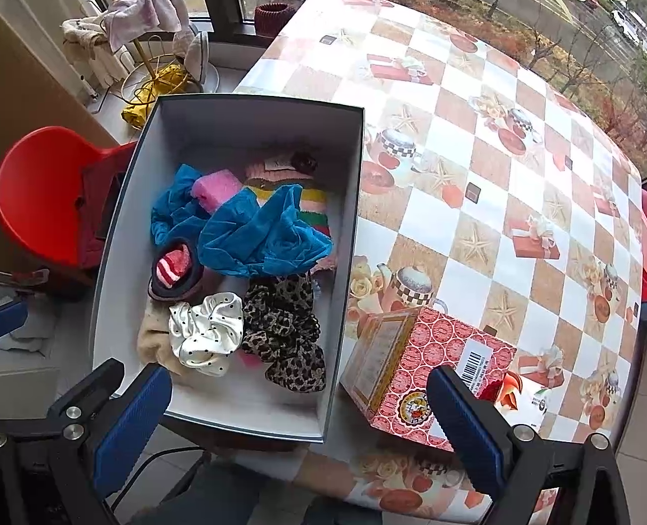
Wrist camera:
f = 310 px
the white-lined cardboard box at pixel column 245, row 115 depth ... 0.275 meters
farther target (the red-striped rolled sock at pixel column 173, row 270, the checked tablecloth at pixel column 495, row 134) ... the checked tablecloth
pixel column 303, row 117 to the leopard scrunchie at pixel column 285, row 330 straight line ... 0.197 meters
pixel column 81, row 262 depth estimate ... 0.506 meters
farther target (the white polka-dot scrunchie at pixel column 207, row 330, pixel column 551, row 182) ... pixel column 551, row 182
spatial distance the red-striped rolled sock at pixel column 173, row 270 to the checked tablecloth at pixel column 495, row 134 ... 0.447 meters
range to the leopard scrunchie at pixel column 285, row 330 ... 0.243 meters
